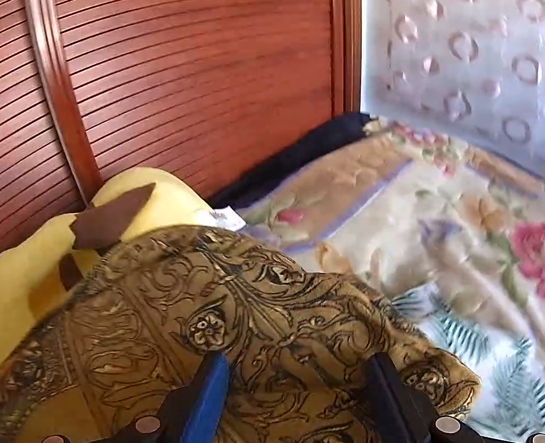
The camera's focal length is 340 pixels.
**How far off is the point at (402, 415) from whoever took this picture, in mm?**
74 mm.

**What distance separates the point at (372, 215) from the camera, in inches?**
24.1 in.

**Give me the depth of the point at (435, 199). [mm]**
665 mm.

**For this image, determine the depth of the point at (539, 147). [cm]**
108.1 cm.

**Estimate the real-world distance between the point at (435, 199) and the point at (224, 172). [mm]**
440 mm.

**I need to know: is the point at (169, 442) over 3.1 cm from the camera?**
Yes.

